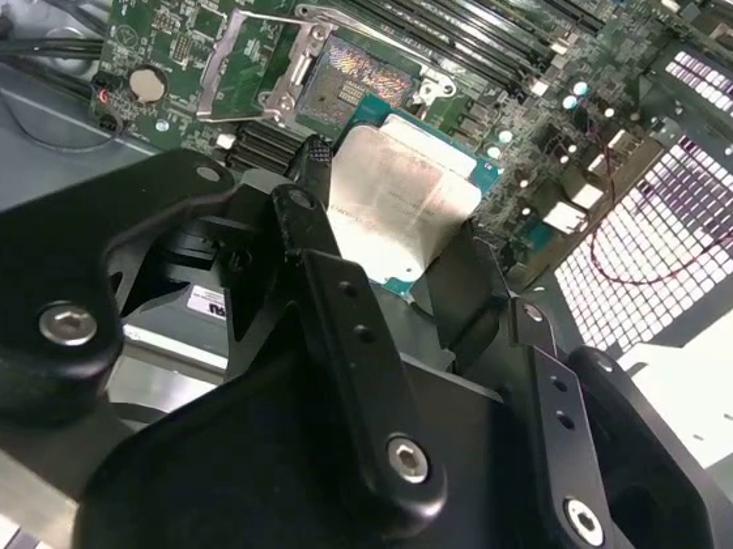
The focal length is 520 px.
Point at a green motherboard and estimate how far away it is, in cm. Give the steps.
Location: (512, 38)
Opposite edges: (96, 84), (638, 84)
Apparent span = 638 - 96 = 542 px
True span ≈ 31.4 cm
Depth = focal length × true span / apparent span = 520 × 31.4 / 542 = 30.1 cm
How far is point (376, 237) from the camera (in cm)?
15.0
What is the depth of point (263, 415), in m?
0.068
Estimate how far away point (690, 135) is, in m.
0.276
